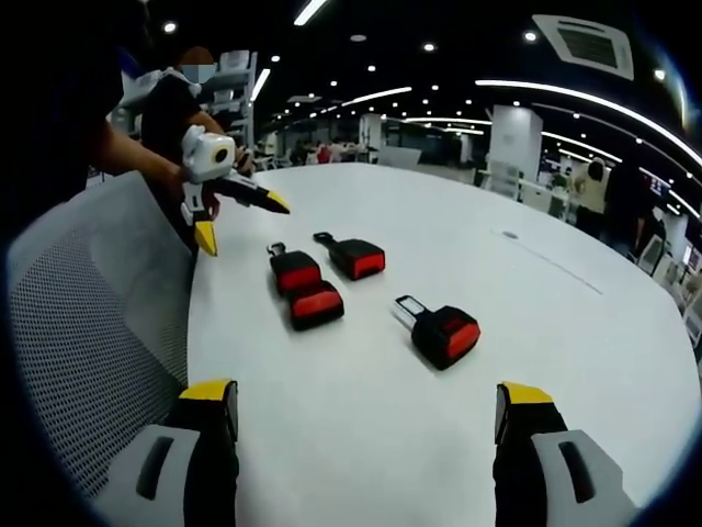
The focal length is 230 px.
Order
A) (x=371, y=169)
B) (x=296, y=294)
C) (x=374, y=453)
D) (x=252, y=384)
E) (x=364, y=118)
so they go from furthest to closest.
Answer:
(x=364, y=118)
(x=371, y=169)
(x=296, y=294)
(x=252, y=384)
(x=374, y=453)

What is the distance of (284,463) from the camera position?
107 millimetres

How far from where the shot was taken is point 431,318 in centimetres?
19.6

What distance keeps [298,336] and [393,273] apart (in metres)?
0.152

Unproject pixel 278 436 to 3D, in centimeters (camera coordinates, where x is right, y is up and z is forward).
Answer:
(-5.5, -11.3, 12.4)

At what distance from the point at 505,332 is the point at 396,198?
0.545 m

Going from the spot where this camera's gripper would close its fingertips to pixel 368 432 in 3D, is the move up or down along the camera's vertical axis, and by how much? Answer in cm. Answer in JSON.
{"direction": "down", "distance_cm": 4.7}

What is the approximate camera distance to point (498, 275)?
11.98 inches

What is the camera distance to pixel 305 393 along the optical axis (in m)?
0.158

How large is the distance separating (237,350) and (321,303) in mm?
94

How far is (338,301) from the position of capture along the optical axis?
219 millimetres

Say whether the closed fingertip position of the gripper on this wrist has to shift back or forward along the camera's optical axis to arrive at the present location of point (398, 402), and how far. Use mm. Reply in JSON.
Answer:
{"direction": "forward", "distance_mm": 27}

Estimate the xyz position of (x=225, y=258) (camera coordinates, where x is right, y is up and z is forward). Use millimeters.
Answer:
(-219, 23, 340)

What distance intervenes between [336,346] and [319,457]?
101mm

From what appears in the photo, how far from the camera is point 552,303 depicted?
0.243m

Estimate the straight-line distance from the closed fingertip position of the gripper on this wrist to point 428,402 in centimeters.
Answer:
6.6

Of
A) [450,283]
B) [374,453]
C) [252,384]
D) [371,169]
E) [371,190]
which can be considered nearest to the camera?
[374,453]

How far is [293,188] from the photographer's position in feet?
2.660

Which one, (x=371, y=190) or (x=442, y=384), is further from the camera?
(x=371, y=190)

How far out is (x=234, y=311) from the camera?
23.5cm

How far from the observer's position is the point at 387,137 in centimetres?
541.4

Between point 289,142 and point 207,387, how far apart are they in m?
6.562

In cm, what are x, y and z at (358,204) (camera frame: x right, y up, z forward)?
(0.0, 17.8, 59.5)

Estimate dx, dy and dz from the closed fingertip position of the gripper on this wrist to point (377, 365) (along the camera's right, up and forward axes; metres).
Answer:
(0.012, -0.016, 0.058)

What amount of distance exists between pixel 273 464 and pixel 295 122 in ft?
22.799

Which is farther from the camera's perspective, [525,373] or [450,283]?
[450,283]

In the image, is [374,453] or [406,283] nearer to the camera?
[374,453]
